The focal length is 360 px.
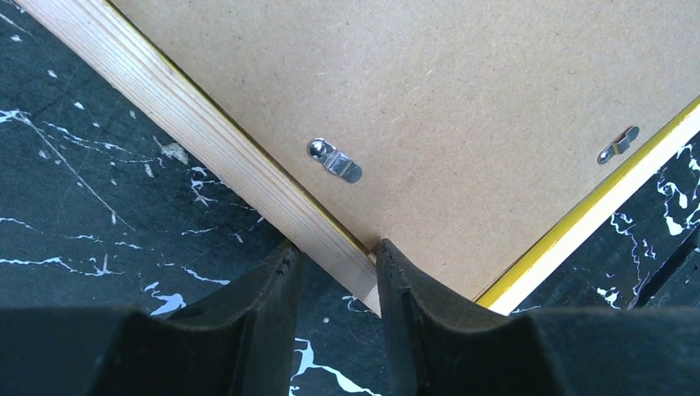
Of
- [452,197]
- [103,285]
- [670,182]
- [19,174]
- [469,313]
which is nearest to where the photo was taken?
[469,313]

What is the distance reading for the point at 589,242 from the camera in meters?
0.219

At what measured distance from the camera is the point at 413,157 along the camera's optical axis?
14.3 centimetres

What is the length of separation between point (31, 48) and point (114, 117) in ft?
0.087

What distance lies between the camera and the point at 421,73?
0.130m

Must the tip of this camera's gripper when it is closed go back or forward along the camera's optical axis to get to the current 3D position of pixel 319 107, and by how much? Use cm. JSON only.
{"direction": "back", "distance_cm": 2.5}

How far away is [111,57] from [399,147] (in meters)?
0.099

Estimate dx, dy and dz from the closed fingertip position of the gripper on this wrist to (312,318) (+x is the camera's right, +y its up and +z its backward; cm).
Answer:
(-1.2, -3.8, -1.9)

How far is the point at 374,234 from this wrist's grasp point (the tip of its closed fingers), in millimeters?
16

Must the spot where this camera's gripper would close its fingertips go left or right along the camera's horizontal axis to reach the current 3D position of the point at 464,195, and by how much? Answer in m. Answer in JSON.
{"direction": "right", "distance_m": 0.055}

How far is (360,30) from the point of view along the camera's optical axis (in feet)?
0.390

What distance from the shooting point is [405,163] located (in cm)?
14.3

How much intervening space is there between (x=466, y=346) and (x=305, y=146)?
97mm

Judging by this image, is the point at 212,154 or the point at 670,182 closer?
the point at 212,154

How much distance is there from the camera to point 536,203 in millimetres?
172

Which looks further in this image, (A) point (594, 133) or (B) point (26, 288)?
(A) point (594, 133)

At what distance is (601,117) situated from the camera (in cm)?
16.3

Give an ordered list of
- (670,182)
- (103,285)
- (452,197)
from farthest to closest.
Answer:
(670,182), (452,197), (103,285)

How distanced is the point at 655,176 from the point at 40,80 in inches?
11.99

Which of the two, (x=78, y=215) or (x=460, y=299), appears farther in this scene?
(x=78, y=215)

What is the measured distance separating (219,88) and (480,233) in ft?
0.423

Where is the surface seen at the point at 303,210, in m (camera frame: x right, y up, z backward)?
(-0.015, -0.004, -0.138)

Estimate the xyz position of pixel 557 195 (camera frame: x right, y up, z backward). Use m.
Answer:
(0.105, 0.003, -0.174)

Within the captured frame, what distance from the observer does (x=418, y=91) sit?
132mm

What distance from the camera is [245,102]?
117mm

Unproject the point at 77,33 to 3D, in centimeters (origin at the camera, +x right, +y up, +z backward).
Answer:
(-7.6, 4.8, -10.1)

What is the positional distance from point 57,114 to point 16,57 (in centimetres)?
1.7
